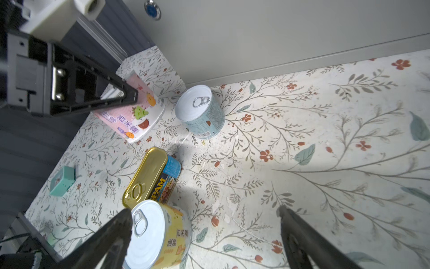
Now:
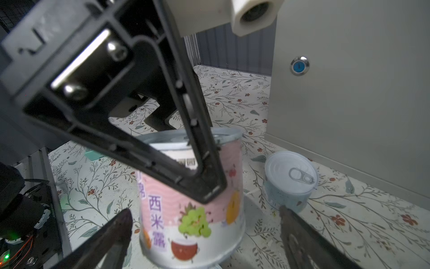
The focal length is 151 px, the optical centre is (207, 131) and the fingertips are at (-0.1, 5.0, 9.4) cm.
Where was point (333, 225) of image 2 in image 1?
[243, 124]
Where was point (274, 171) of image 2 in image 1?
[182, 109]
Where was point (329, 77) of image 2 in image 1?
[176, 7]
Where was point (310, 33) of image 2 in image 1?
out of view
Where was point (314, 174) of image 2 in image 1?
[210, 93]
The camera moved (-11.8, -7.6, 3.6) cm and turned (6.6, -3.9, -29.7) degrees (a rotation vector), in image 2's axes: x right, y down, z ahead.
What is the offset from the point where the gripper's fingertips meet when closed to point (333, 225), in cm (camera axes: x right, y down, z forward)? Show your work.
Same point in image 1: (243, 124)
Lens distortion: small
Corrected for the turn = (243, 124) rotated by (-6.6, 3.9, 29.7) degrees = (248, 163)
Disparity in x = 248 - 333 = -85 px
Pixels from centre = 248 - 207 = 41 px
Depth = (focal length * move right - pixels from centre * move ahead) / disparity = (151 * (-11.8) - 41 * 3.6) / (-85) = (-1781.8 - 147.6) / (-85) = -1929.4 / (-85) = 22.7 cm
Right of the camera ~ 19.0 cm
Down from the camera ~ 13.4 cm
Offset = (right, down, depth) - fingertips = (19.0, 13.4, 22.7) - (-0.1, 5.0, 9.4) = (19.1, 8.4, 13.3) cm
If I closed now, would that point be between the fingertips? no
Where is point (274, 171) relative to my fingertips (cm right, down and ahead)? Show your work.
Same point in image 1: (182, 109)
Lens distortion: small
Corrected for the turn = (182, 109) rotated by (-6.6, 3.9, 29.7) degrees = (202, 119)
Disparity in x = 202 - 274 = -72 px
Pixels from centre = 202 - 207 = -5 px
Depth = (focal length * move right - pixels from centre * move ahead) / disparity = (151 * (-11.8) - (-5) * 3.6) / (-72) = (-1781.8 - (-18)) / (-72) = -1763.8 / (-72) = 24.5 cm
Right of the camera ~ 10.9 cm
Down from the camera ~ 6.1 cm
Offset = (right, down, depth) - fingertips = (10.9, 6.1, 24.5) - (-0.1, 5.0, 9.4) = (11.0, 1.1, 15.1) cm
If I closed now, would that point be between the fingertips? no
